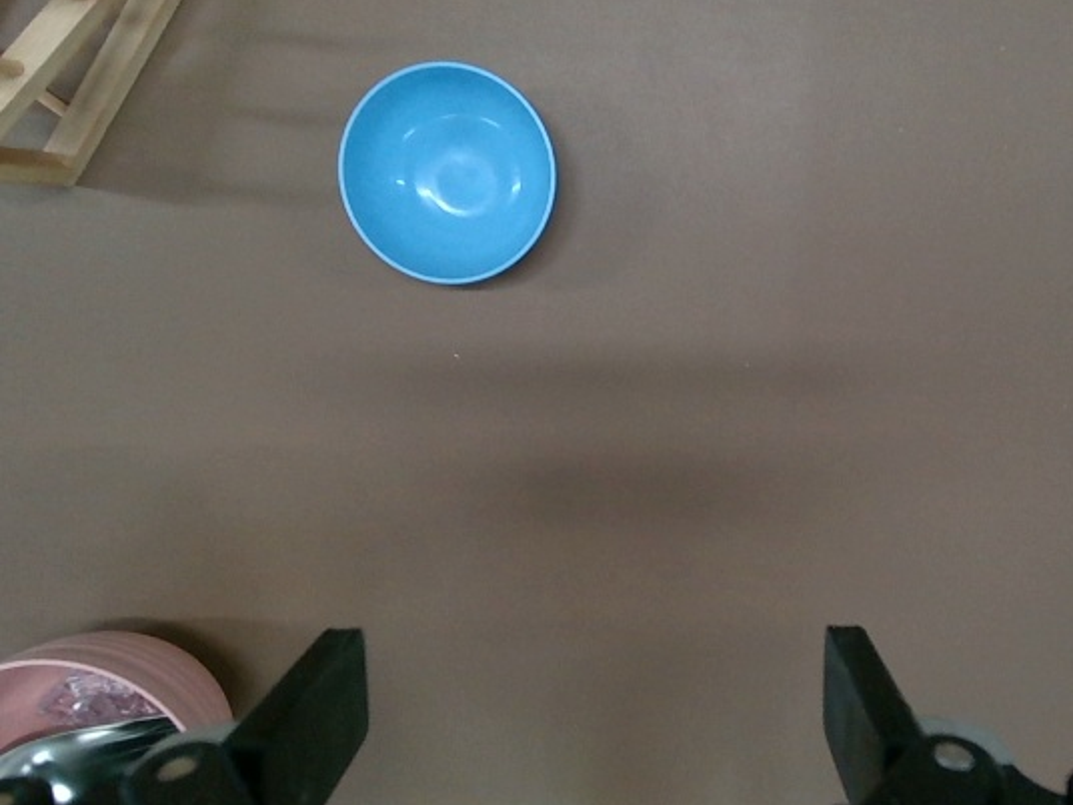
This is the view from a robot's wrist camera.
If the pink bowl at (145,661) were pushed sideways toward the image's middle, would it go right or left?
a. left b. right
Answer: b
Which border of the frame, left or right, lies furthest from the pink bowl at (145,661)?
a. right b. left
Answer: a
